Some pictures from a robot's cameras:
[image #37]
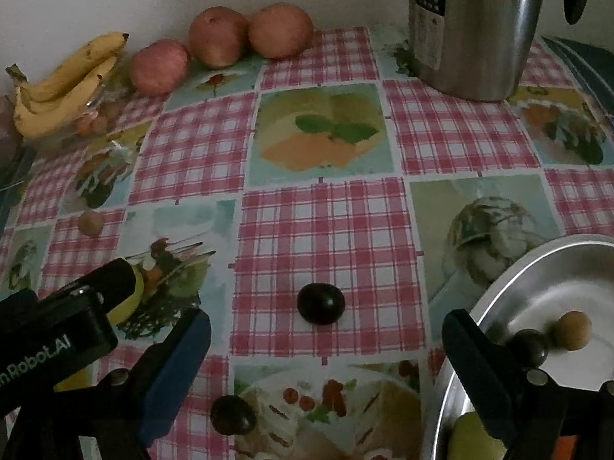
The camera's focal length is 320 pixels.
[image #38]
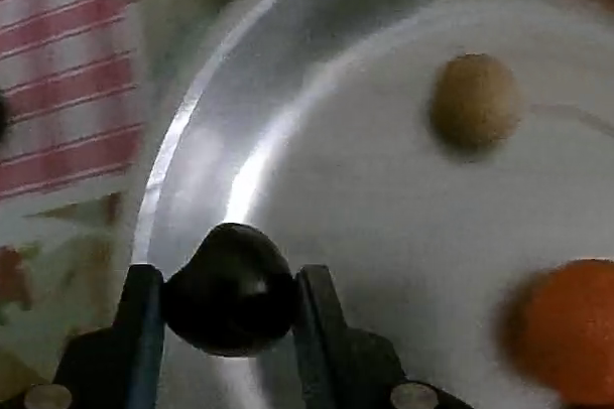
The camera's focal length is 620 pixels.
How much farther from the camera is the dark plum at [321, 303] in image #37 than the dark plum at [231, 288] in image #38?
5.9 centimeters.
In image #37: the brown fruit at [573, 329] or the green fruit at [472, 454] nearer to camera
The green fruit.
